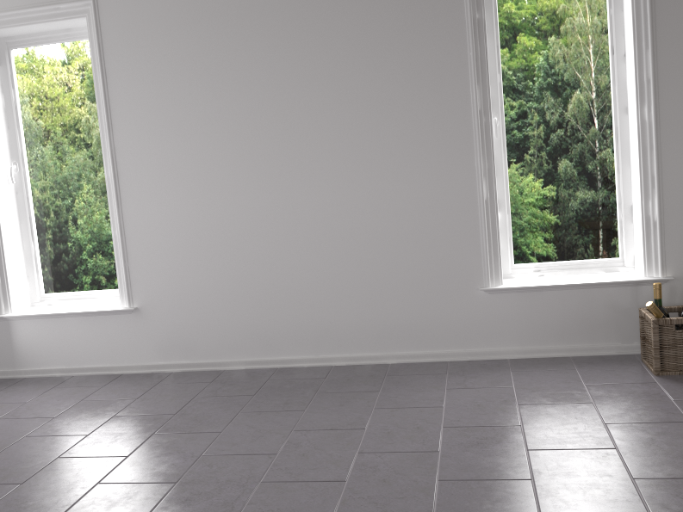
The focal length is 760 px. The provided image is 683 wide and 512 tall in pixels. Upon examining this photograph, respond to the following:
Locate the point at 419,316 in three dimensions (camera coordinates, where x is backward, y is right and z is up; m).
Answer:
(-4.01, 0.40, -0.31)

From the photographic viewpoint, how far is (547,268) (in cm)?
412

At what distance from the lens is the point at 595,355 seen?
3864mm

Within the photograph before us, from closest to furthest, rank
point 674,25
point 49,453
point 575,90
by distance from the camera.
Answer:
point 49,453
point 674,25
point 575,90

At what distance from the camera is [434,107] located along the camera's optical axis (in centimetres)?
386

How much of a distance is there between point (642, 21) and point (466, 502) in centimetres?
252

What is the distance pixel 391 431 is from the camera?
9.92ft

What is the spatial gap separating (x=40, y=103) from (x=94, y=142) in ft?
1.32

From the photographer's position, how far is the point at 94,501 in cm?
259

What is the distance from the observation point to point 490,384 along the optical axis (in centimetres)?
354

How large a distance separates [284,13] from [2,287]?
2.27 m

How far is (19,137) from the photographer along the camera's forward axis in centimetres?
452

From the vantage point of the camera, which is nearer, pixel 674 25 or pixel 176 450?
pixel 176 450

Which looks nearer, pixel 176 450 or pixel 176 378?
pixel 176 450

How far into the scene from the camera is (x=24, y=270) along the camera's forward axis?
4.57 metres

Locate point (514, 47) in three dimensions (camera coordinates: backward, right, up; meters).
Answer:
(-4.02, 0.91, 1.09)

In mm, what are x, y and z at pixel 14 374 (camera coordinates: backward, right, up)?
(-4428, -1916, -696)

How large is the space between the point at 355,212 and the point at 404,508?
1923 mm

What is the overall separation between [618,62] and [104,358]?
3203 mm

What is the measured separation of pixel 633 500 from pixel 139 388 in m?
2.55

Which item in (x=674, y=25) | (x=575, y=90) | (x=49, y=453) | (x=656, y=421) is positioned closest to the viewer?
(x=656, y=421)

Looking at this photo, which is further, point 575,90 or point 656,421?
point 575,90

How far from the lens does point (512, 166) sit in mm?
4096
